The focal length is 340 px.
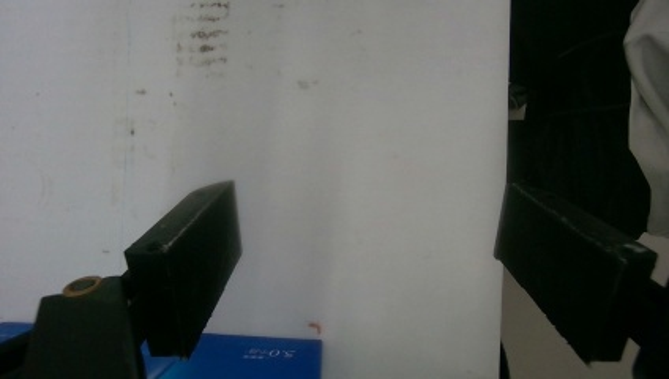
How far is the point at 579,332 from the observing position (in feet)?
0.237

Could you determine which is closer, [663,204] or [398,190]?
[398,190]

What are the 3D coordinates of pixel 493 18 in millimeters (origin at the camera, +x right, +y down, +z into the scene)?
(127, -135, 268)

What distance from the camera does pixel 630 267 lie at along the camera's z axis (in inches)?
2.43

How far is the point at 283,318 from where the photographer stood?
0.259 meters

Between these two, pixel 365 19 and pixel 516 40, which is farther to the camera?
pixel 516 40

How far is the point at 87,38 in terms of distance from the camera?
263 mm

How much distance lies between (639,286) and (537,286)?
0.023 metres

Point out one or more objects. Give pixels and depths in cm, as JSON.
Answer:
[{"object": "blue box", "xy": [261, 356], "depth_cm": 23.2}]

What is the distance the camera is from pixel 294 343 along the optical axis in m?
0.252

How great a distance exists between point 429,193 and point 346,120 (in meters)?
0.085

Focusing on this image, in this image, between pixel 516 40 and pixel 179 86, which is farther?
pixel 516 40

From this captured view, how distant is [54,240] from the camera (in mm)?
258

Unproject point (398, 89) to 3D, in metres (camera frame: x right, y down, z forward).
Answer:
(0.051, -0.077, 0.265)

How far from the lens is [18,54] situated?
10.30 inches

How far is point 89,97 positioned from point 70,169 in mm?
58

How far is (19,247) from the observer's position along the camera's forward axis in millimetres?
258

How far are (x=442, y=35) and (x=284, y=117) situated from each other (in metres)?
0.140
